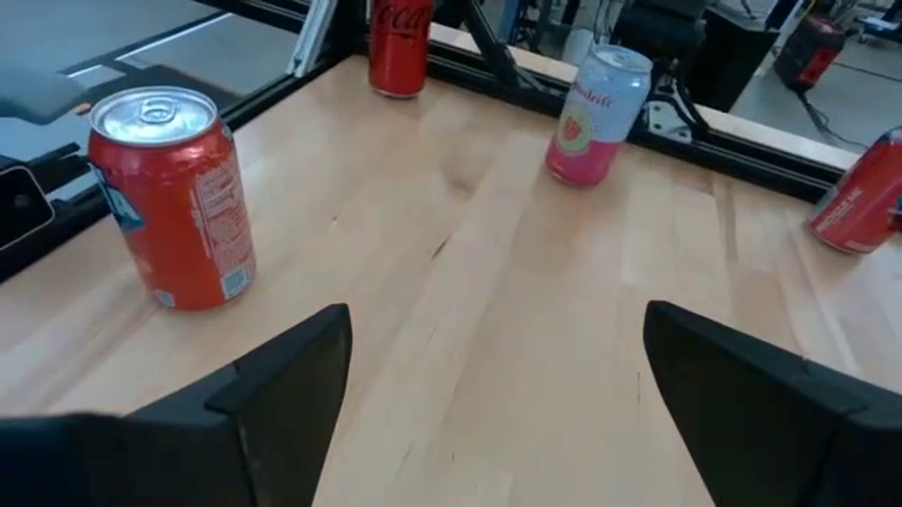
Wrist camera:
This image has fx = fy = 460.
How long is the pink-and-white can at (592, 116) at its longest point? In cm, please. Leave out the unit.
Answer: 12.7
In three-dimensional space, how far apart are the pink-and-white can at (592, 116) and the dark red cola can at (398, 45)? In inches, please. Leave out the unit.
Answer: 8.6
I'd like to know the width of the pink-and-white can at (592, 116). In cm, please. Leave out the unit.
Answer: 6.5
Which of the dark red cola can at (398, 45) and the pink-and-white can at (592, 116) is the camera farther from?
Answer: dark red cola can
